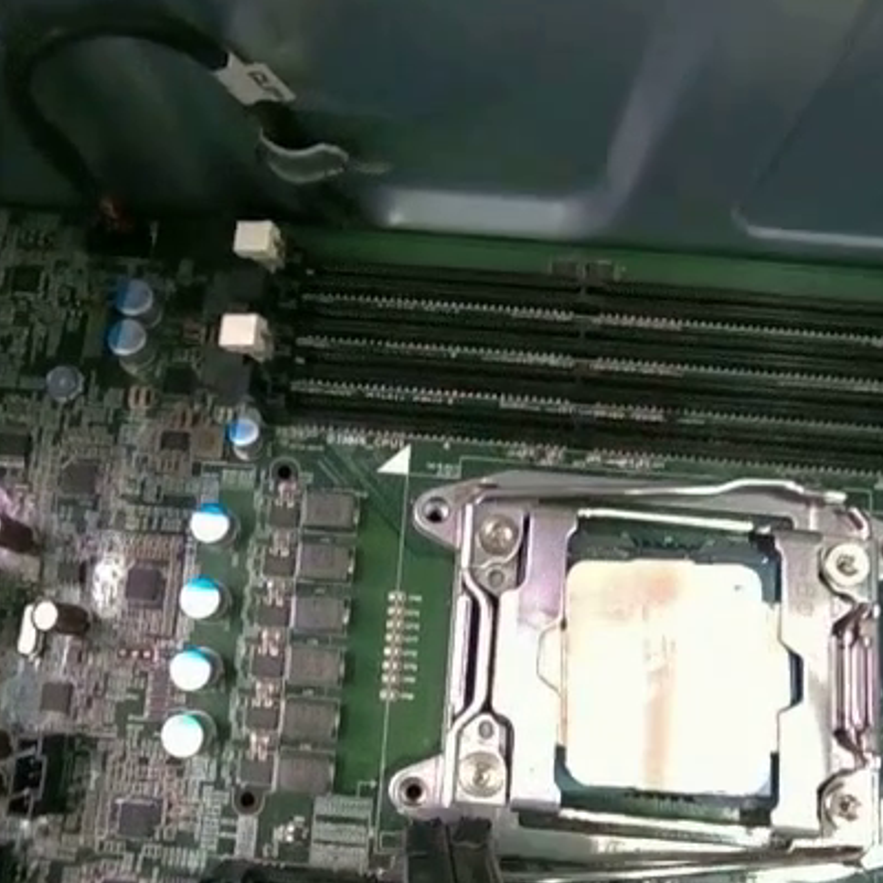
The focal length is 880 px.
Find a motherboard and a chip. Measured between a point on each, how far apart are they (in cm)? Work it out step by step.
Motherboard: pixel (692, 564), depth ≈ 17.0 cm
Chip: pixel (330, 508), depth ≈ 17.6 cm
Difference in the image plane ≈ 7.2 cm
Depth difference = 17.6 − 17.0 = 0.6 cm
Distance = √(difference in the image plane² + depth difference²) = √(7.2² + 0.6²) = 7.2 cm
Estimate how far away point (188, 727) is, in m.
0.166
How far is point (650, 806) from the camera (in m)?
0.168
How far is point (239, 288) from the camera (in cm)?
17.3
